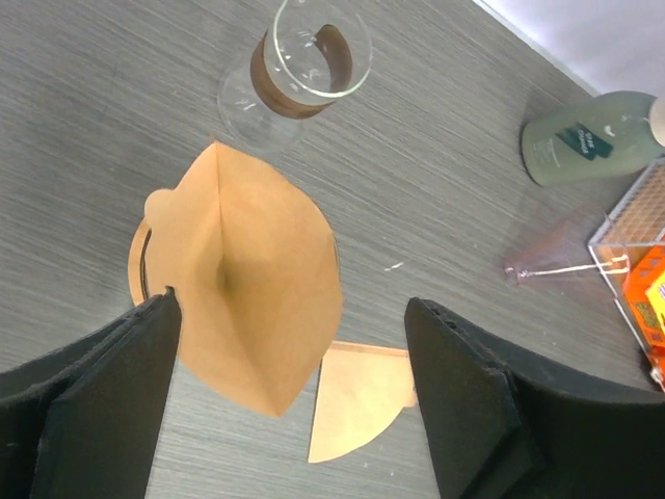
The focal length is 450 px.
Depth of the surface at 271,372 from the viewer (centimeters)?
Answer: Relative to the camera, the surface at 271,372 sits at a depth of 22 centimeters.
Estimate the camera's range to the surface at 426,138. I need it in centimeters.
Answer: The range from the camera to the surface at 426,138 is 50 centimeters.
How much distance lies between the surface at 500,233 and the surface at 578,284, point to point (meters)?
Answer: The straight-line distance between the surface at 500,233 and the surface at 578,284 is 0.15 meters.
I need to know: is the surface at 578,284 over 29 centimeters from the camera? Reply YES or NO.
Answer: YES
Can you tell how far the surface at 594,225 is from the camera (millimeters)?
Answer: Seen from the camera, the surface at 594,225 lies at a depth of 614 millimeters.
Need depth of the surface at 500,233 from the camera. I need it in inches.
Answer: The range from the camera to the surface at 500,233 is 21 inches.
